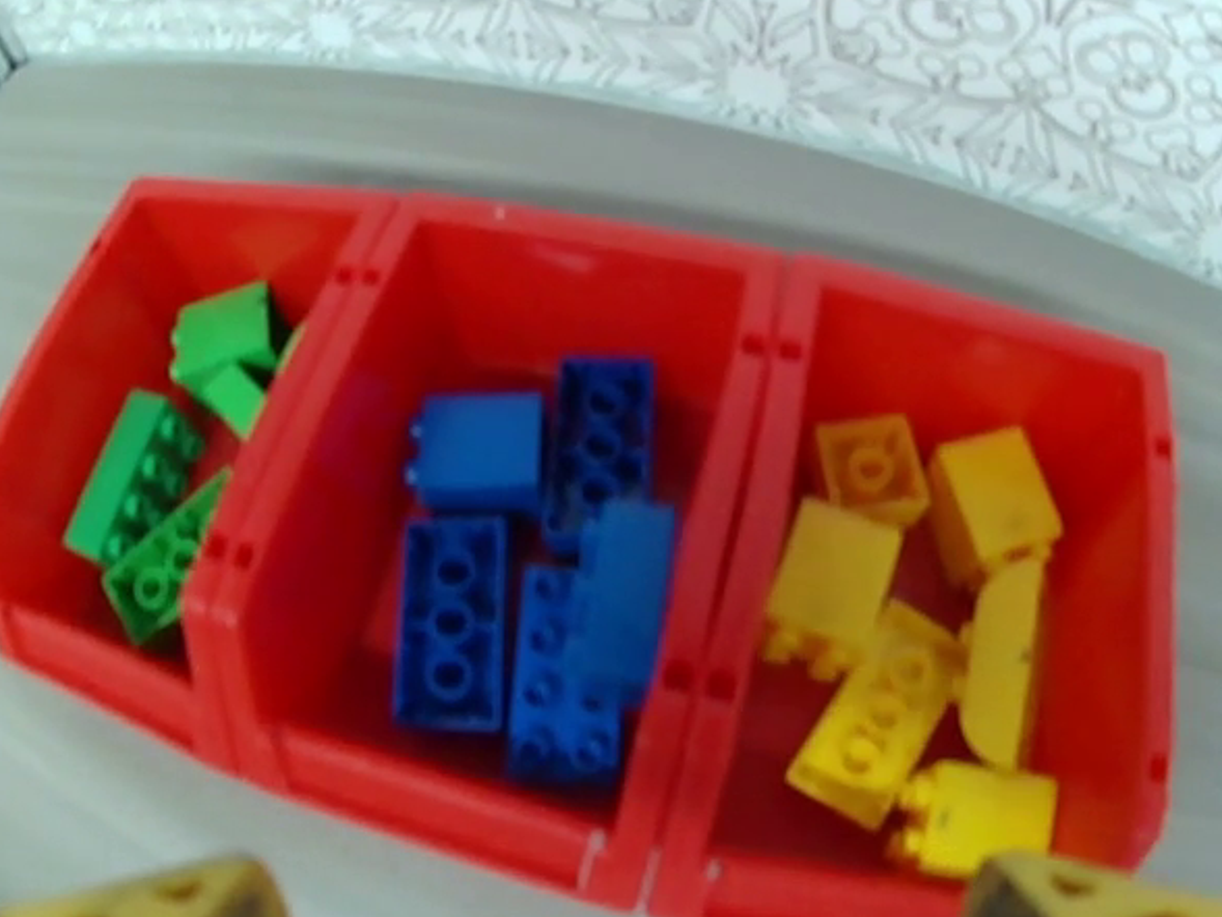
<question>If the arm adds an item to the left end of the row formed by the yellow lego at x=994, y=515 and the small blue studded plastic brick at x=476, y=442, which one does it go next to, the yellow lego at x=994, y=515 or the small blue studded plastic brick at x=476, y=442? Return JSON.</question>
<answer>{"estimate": "the small blue studded plastic brick"}</answer>
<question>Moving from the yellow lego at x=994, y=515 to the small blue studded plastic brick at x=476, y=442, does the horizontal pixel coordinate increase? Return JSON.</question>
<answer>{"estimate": "no"}</answer>
